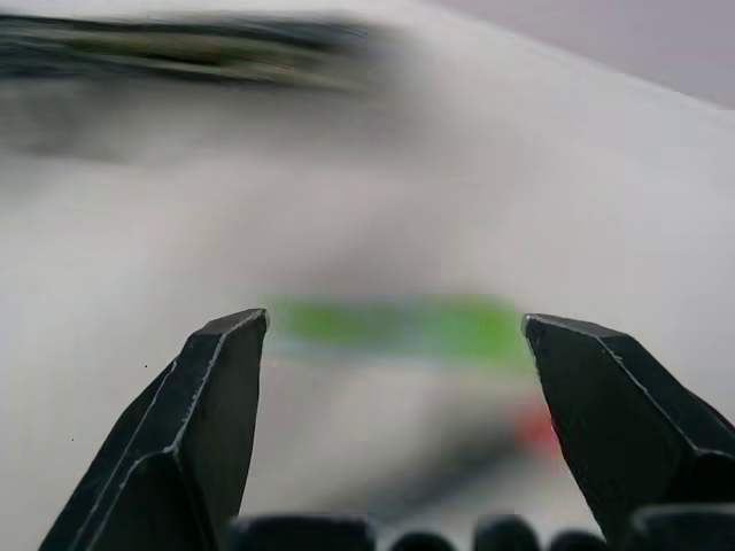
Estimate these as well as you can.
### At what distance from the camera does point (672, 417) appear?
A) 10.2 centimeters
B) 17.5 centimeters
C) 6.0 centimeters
C) 6.0 centimeters

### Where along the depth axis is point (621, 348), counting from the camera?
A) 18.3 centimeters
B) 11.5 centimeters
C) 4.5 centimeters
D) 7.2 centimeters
D) 7.2 centimeters

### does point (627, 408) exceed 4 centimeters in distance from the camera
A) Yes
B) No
A) Yes

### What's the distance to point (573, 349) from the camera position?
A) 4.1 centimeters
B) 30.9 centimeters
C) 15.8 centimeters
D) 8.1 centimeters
D) 8.1 centimeters

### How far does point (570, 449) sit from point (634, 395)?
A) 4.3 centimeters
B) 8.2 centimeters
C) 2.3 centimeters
C) 2.3 centimeters

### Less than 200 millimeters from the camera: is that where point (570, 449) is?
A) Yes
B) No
A) Yes

